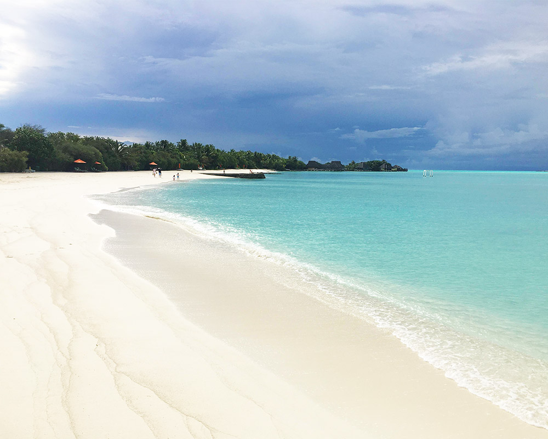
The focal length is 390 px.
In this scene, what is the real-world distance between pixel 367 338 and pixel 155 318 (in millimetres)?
3043

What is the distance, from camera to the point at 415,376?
4391 mm

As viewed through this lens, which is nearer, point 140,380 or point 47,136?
point 140,380

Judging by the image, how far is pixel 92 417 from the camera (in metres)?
3.19

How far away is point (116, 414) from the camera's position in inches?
128

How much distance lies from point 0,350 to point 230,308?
124 inches

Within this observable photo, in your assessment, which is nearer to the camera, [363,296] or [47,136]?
[363,296]

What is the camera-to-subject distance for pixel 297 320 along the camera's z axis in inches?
236

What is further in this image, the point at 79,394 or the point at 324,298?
the point at 324,298

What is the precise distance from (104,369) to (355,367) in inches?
107

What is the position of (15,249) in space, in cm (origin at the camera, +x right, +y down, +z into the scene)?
(-613, 72, 922)

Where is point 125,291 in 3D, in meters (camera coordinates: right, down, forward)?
(-2.61, 1.26, 6.86)

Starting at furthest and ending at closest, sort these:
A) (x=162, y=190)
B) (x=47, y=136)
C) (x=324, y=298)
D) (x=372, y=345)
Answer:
(x=47, y=136)
(x=162, y=190)
(x=324, y=298)
(x=372, y=345)

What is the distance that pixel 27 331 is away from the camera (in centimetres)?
479

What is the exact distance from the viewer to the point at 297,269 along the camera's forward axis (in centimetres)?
981

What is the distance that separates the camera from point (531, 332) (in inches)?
246

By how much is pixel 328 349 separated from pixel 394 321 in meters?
1.78

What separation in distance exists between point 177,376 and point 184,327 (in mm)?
1481

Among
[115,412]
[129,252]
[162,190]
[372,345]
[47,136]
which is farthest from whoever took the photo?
[47,136]

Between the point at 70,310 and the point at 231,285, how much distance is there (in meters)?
3.09

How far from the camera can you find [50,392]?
3.49 meters

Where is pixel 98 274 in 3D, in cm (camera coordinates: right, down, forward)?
(-351, 109, 778)

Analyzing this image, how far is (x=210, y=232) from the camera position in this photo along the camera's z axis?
15578 millimetres
